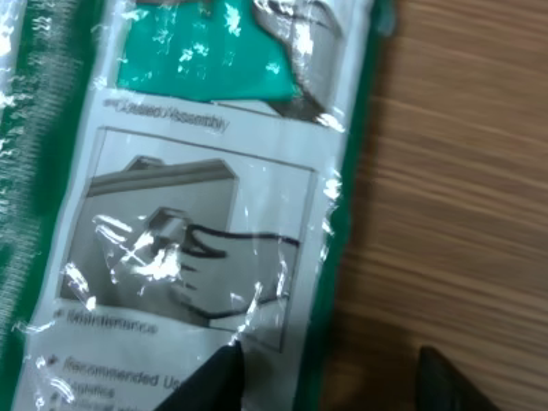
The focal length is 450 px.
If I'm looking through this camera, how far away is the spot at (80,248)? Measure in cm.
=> Depth: 10.2 cm.
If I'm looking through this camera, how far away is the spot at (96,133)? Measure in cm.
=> Depth: 10.2 cm.
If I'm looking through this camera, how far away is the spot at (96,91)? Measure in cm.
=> Depth: 10.2 cm.
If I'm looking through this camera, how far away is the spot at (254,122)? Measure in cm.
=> Depth: 9.5 cm.
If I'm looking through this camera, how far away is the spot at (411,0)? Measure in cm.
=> Depth: 10.0 cm.
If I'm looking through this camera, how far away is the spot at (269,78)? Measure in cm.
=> Depth: 9.5 cm.
